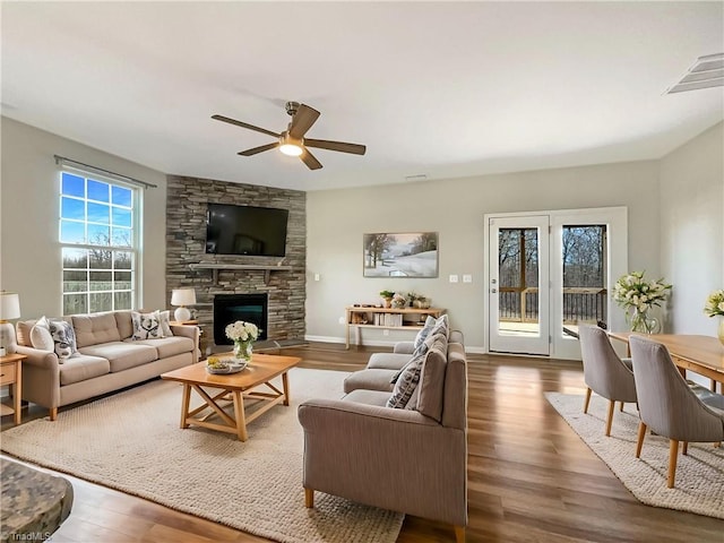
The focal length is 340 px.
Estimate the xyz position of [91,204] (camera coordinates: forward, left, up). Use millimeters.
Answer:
(4422, 3523, 875)

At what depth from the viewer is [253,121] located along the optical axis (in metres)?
3.46

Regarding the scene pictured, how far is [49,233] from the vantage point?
3.88 m

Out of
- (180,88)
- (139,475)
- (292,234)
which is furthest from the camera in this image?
(292,234)

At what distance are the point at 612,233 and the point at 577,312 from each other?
4.06 feet

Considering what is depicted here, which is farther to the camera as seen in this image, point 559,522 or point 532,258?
point 532,258

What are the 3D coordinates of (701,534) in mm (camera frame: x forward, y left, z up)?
(1688, -1688, -1306)

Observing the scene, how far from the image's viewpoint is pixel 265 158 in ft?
15.3

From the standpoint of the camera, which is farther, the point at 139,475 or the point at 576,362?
the point at 576,362

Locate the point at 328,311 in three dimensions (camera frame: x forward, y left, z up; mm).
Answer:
(6398, 628, -756)

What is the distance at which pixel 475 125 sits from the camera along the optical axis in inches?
138

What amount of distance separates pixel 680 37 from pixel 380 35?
6.40 ft

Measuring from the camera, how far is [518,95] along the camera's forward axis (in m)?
2.91

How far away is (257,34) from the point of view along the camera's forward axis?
2.18 meters

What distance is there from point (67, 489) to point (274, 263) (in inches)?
231

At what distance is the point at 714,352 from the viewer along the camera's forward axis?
2412mm

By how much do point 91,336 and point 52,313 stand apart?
56 centimetres

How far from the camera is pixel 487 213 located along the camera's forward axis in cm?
548

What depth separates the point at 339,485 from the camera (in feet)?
5.78

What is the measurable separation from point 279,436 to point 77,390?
2010 millimetres

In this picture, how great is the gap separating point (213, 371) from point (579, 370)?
4.53m

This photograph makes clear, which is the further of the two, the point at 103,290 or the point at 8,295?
the point at 103,290

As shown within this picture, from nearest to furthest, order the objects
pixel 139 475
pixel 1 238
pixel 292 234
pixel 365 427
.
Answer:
pixel 365 427, pixel 139 475, pixel 1 238, pixel 292 234
